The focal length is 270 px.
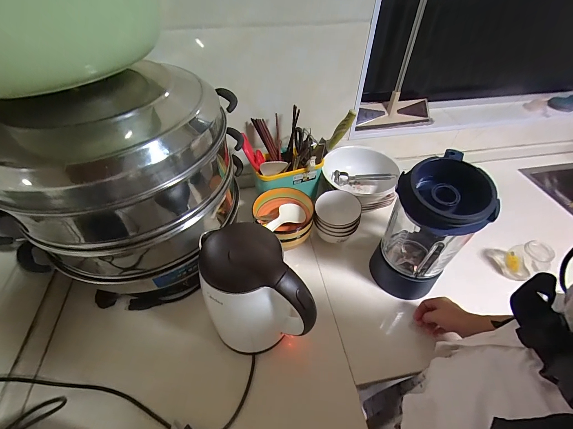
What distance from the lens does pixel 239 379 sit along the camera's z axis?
0.51m

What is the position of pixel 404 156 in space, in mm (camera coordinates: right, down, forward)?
(394, -193, 918)

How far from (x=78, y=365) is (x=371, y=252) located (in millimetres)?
676

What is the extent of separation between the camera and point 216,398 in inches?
19.50

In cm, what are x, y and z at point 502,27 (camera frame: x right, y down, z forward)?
(68.7, -59.3, 87.2)

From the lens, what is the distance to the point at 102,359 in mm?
534

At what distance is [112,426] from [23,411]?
16.0cm

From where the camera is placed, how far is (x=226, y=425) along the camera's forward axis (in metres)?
0.48

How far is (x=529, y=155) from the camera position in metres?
0.98

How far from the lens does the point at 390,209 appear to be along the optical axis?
77.9 centimetres

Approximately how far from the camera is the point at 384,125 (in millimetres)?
861

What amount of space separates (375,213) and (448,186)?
0.31 meters

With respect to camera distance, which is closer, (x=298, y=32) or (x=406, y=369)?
(x=406, y=369)

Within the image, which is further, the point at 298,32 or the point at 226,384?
the point at 298,32

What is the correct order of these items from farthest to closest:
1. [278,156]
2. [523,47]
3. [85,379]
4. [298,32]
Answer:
[523,47] → [278,156] → [298,32] → [85,379]

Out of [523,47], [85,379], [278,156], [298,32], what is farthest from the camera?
[523,47]

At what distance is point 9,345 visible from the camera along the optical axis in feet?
1.61

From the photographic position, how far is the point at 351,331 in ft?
1.94

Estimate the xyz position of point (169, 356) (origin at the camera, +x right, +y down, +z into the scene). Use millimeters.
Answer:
(-230, 278, 539)

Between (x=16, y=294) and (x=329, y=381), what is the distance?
2.036ft

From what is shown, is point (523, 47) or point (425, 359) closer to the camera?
point (425, 359)

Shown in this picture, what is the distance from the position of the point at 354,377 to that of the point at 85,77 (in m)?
0.66

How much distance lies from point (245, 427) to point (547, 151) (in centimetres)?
126.5
